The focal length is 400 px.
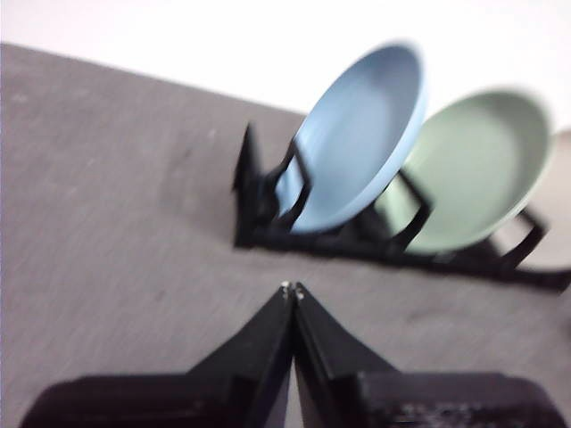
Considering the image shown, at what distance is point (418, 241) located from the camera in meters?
0.432

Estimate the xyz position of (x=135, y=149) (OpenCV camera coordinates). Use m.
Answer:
(-0.182, -0.076, 0.473)

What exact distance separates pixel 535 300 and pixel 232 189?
350 mm

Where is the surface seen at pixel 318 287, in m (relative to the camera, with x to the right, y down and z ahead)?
(0.024, 0.065, 0.359)

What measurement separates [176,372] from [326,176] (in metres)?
0.257

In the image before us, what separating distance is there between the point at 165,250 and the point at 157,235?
0.020 metres

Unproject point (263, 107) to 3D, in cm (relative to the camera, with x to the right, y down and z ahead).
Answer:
(-5.1, -19.2, 72.4)

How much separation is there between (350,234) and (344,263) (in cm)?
3.7

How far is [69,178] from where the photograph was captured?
389mm

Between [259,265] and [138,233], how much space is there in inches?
4.26

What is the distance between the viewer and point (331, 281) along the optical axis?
0.371 metres

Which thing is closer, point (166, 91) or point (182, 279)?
point (182, 279)

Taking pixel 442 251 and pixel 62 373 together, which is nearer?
pixel 62 373

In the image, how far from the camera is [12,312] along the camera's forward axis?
0.256m

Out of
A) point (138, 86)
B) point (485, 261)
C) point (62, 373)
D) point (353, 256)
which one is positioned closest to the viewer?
point (62, 373)

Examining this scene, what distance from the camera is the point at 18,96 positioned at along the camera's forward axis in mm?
501

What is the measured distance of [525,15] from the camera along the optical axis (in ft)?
2.391

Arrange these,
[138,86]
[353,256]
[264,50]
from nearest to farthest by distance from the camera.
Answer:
1. [353,256]
2. [138,86]
3. [264,50]

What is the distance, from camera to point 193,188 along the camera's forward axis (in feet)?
1.438

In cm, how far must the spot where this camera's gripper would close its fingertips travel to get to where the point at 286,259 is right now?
24.7

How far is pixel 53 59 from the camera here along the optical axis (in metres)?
0.634

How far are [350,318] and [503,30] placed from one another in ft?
2.211

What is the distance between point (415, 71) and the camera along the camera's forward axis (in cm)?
36.1

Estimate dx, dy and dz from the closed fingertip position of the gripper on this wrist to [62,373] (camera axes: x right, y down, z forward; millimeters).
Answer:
(-132, 65, 101)

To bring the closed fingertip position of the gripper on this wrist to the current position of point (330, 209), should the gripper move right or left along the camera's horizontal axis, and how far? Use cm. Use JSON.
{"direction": "right", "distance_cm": 3.8}

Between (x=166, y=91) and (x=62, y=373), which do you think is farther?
(x=166, y=91)

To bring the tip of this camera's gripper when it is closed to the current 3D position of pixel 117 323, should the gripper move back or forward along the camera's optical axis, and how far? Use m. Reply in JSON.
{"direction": "forward", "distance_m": 0.139}
